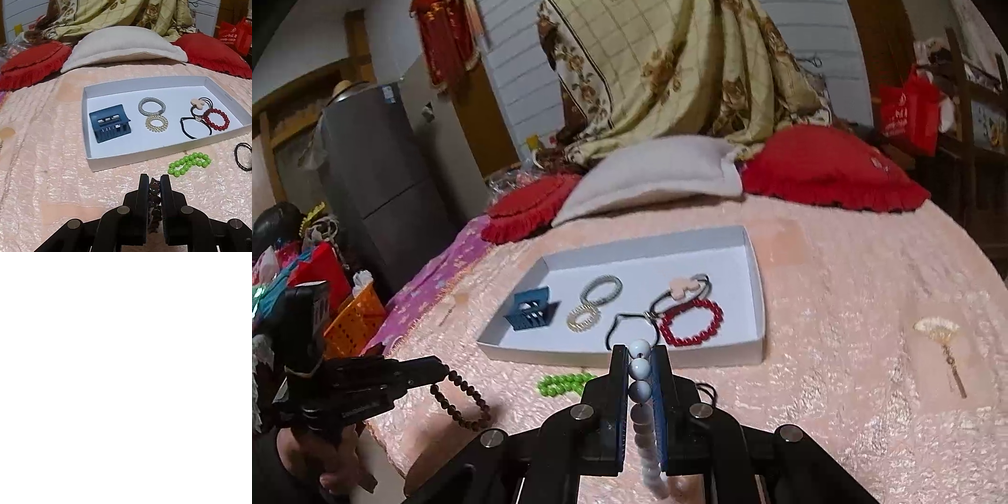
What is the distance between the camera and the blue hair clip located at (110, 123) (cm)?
The camera is separated from the blue hair clip located at (110, 123) by 26.6 centimeters.
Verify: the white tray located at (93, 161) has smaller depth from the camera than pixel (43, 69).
yes
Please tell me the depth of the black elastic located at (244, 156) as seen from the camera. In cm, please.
Seen from the camera, the black elastic located at (244, 156) lies at a depth of 23.0 centimeters.
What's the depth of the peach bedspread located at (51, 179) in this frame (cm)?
Looking through the camera, the peach bedspread located at (51, 179) is about 21.9 centimeters away.
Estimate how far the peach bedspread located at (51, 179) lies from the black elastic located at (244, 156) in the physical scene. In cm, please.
The peach bedspread located at (51, 179) lies at a distance from the black elastic located at (244, 156) of about 33.6 centimeters.
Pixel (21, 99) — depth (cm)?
In this image, the depth of pixel (21, 99) is roughly 40.3 centimeters.
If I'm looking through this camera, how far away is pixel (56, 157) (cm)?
The camera sees pixel (56, 157) at a depth of 25.0 centimeters.
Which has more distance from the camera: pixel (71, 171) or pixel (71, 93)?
Comparing pixel (71, 93) with pixel (71, 171), the object at greater depth is pixel (71, 93).
